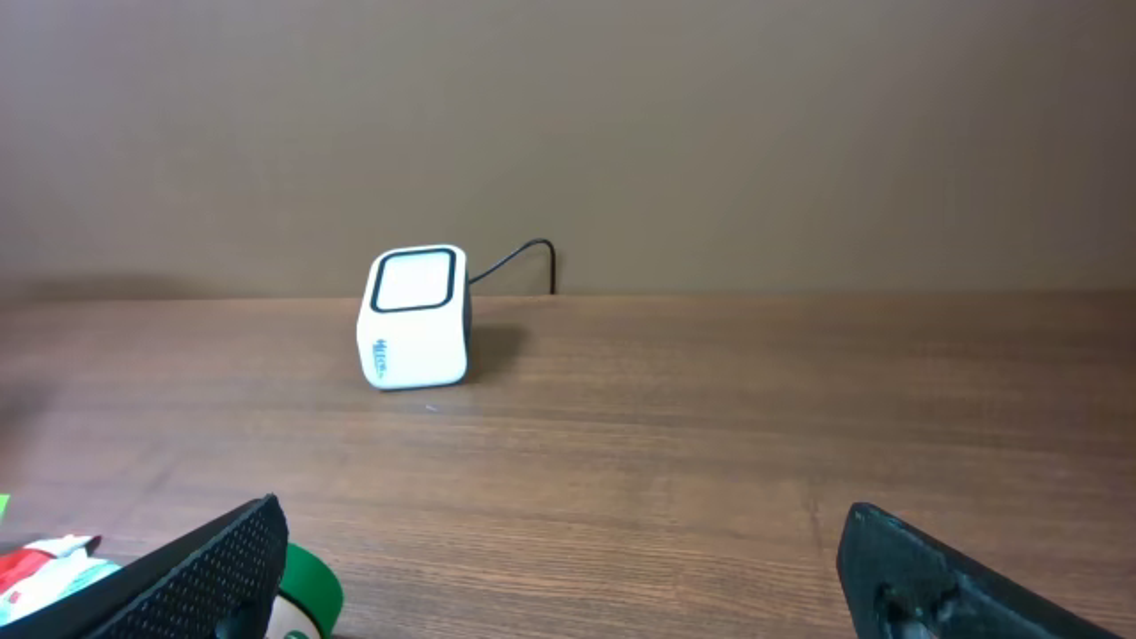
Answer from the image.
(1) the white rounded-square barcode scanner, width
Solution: The white rounded-square barcode scanner is roughly 9.3 centimeters across.
